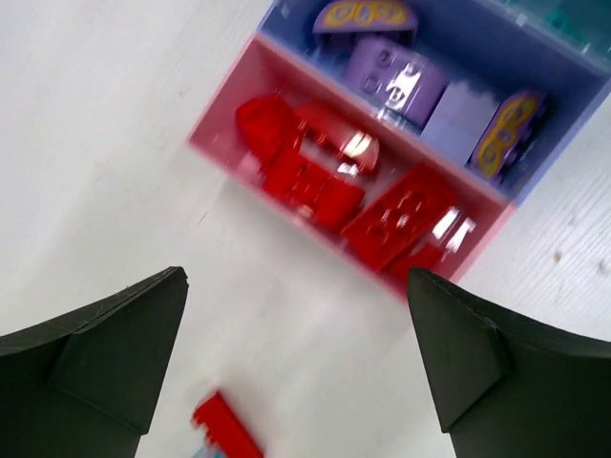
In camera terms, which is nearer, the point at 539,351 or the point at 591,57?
the point at 539,351

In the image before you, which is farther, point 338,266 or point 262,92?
point 338,266

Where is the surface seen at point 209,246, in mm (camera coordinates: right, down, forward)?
(-77, 10, 291)

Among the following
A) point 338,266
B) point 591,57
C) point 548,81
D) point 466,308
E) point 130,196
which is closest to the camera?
point 466,308

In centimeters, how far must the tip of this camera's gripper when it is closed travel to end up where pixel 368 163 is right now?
10.8

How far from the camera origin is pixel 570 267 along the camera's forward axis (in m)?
0.244

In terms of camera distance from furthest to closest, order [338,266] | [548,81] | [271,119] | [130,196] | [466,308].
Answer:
[130,196]
[338,266]
[271,119]
[548,81]
[466,308]

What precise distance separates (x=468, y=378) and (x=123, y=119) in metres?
0.308

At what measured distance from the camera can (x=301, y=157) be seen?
230 mm

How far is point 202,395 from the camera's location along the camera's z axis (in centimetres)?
29.9

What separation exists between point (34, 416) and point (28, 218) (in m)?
0.320

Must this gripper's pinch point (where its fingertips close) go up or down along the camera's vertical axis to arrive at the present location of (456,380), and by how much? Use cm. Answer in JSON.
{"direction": "down", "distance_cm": 2.4}

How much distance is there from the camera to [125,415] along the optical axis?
10.3 centimetres

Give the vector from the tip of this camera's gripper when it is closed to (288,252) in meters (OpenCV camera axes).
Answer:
(-0.009, -0.003, 0.130)

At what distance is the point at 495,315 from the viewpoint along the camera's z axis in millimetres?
92

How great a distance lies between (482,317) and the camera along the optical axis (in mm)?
90

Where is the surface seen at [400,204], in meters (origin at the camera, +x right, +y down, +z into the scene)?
(0.054, -0.017, 0.218)

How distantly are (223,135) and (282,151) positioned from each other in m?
0.039

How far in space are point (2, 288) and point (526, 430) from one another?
0.410m

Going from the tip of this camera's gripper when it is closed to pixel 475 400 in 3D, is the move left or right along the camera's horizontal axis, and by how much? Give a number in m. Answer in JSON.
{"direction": "right", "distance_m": 0.046}

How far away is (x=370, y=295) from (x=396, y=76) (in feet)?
0.478

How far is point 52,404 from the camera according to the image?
0.075m

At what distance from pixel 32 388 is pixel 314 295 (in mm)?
215

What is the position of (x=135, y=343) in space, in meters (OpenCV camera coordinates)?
(-0.051, 0.032, 0.109)

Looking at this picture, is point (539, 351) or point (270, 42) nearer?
point (539, 351)

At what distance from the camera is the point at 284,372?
285mm

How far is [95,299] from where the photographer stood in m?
0.313
